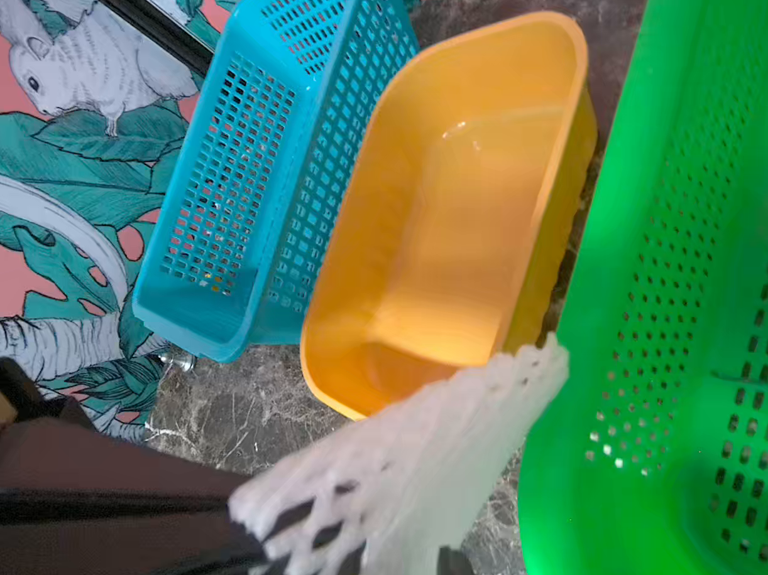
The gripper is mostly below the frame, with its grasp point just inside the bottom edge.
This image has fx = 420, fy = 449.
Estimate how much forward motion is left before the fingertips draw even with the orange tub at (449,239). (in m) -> 0.257 m in the pointing direction.
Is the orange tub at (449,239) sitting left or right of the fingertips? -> For the orange tub at (449,239), it's right.
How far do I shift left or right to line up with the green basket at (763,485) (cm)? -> For the green basket at (763,485): 15.5 cm right.
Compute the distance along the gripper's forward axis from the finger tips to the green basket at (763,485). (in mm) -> 72 mm in the pointing direction.
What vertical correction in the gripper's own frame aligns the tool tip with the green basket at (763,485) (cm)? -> It's 4.7 cm down in the gripper's frame.
